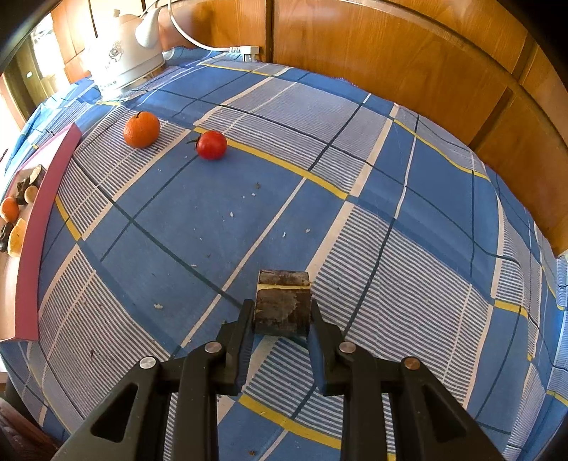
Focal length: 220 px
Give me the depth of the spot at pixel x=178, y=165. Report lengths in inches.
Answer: 6.6 inches
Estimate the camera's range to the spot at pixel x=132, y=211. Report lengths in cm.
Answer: 14.7 centimeters
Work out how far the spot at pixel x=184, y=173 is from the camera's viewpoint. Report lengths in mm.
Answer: 165 millimeters
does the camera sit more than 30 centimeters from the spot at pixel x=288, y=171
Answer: no
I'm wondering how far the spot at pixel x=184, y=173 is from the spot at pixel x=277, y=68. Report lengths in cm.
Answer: 25.2 centimeters
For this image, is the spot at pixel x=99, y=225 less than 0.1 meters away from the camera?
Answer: no
